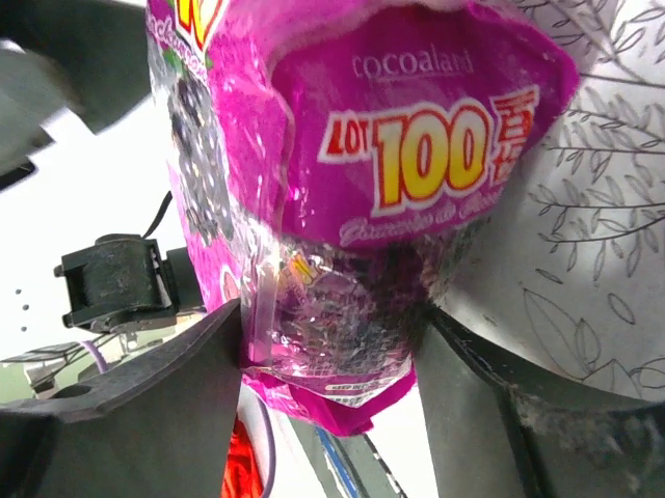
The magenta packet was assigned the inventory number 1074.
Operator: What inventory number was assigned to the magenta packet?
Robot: The magenta packet was assigned the inventory number 1074.
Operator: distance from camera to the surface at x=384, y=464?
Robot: about 233 mm
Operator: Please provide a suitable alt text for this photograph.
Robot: A robotic gripper holds a shiny magenta packet above a surface with a leaf pattern.
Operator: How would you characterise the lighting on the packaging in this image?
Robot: Bright, with glossy reflections.
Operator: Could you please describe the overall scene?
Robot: Two dark gripper fingers hold a glossy magenta packet with yellow and white lettering and a partly transparent section. A white surface printed with dark leafy branches lies on the right, while black equipment, cables and a bright orange-red item appear on the left.
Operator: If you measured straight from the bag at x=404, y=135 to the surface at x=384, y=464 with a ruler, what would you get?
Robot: about 200 mm
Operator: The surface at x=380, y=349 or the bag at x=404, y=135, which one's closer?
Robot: the bag at x=404, y=135
